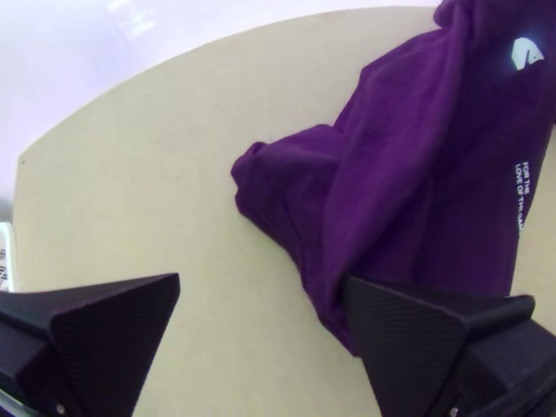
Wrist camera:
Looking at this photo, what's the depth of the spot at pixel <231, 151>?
26.7 cm.
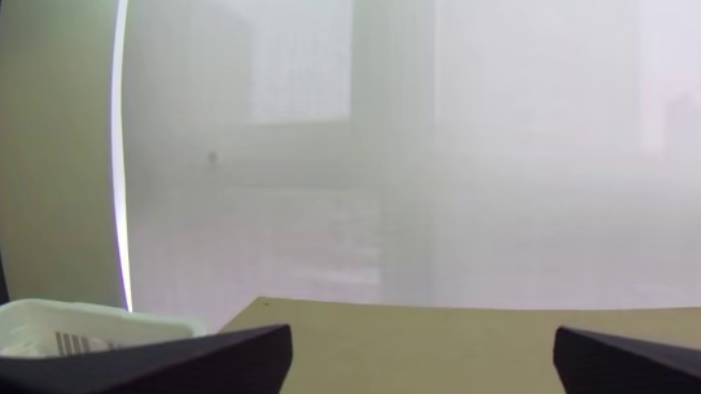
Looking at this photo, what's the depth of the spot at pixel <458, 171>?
64.5 cm.
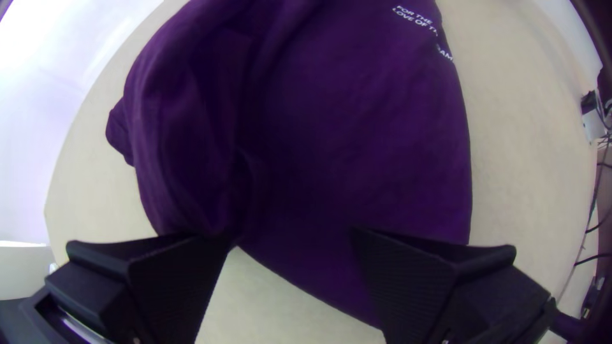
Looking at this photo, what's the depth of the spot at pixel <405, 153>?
11.6 cm.
